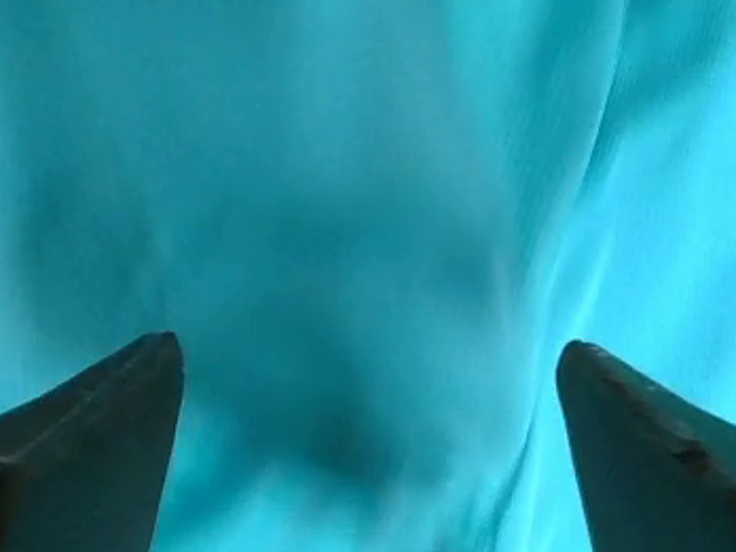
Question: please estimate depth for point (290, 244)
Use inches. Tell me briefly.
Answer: Point (290, 244) has a depth from the camera of 6.3 inches.

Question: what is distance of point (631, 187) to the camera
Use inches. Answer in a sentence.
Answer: The distance from the camera to point (631, 187) comes out to 6.8 inches.

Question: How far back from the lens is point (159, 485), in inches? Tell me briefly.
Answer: Point (159, 485) lies at roughly 5.4 inches from the camera.

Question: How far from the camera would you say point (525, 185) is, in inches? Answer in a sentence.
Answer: From where the picture was taken, point (525, 185) is about 6.5 inches away.

